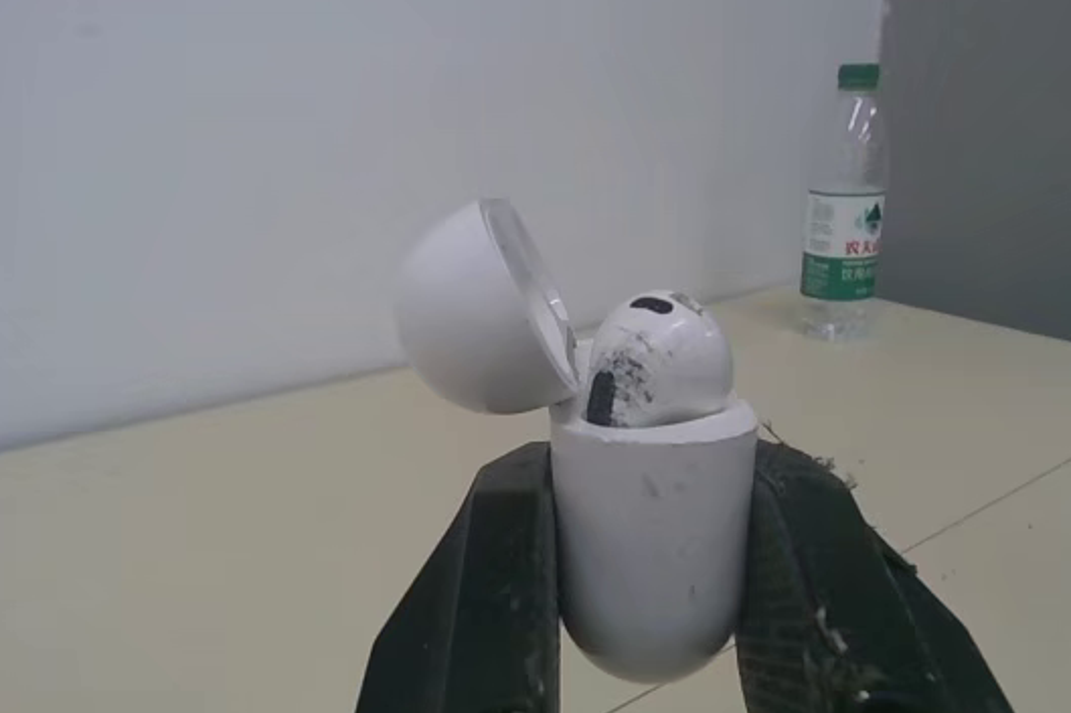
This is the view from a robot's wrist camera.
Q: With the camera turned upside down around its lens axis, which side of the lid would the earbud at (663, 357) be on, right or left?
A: Left
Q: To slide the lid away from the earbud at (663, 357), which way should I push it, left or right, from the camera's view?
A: Left
